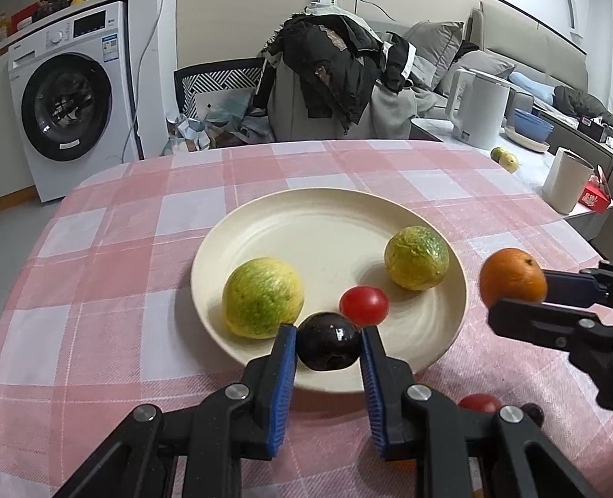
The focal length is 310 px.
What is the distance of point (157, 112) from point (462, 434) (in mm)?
1398

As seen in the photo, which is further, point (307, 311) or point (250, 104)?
point (250, 104)

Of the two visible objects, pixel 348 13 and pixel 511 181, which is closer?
pixel 511 181

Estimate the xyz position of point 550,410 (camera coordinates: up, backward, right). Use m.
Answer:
(-0.112, -0.139, 0.167)

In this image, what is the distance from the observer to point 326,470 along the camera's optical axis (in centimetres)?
12.9

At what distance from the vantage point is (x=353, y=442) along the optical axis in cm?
14.1

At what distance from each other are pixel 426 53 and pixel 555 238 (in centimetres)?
134.3

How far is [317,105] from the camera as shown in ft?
3.28

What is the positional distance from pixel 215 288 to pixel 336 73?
0.95 metres

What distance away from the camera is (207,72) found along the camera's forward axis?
1.45 m

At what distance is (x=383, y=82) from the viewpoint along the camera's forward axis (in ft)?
3.54

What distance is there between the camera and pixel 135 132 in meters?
1.12

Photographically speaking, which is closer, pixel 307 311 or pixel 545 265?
pixel 307 311

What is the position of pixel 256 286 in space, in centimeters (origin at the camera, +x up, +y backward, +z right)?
(-2.0, -16.3, -2.7)

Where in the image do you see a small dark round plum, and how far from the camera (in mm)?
(328, 348), 110 mm

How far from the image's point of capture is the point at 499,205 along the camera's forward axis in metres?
0.34

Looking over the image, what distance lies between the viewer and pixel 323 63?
2.941 ft

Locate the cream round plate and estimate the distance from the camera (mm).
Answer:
[316,219], 278 mm

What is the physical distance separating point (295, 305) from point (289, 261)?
7.3cm
